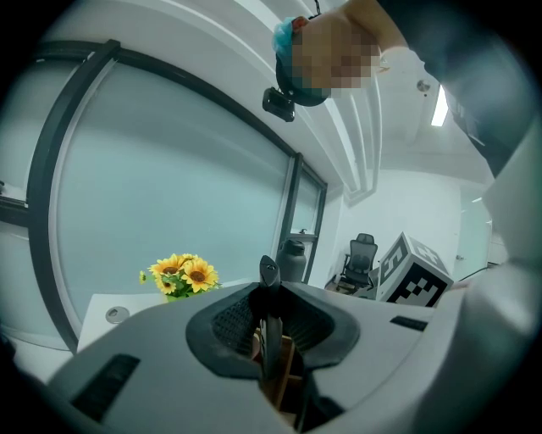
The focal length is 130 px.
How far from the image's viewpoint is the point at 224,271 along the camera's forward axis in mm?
877

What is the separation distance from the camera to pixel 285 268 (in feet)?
1.60

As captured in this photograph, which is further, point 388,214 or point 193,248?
point 388,214

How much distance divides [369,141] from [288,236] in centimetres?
201.8

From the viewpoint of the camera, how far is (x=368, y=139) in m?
1.53

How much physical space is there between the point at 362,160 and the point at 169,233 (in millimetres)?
2044

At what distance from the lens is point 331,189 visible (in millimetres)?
1848

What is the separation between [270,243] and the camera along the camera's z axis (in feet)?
4.01

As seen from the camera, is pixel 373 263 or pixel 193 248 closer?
pixel 193 248

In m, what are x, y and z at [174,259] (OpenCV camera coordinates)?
(-0.230, 0.103, 0.262)

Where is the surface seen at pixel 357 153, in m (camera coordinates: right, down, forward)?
(1.037, -0.751, 1.234)

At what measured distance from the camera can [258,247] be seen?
110.2 cm

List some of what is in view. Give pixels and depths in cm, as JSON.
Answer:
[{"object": "black remote", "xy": [268, 309], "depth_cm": 8.9}]

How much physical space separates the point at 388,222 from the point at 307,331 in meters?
2.99

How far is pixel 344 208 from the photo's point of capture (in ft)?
6.98

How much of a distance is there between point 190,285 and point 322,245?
6.232 feet

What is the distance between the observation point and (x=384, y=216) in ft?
6.67

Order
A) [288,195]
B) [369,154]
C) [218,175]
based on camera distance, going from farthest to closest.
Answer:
[369,154]
[288,195]
[218,175]
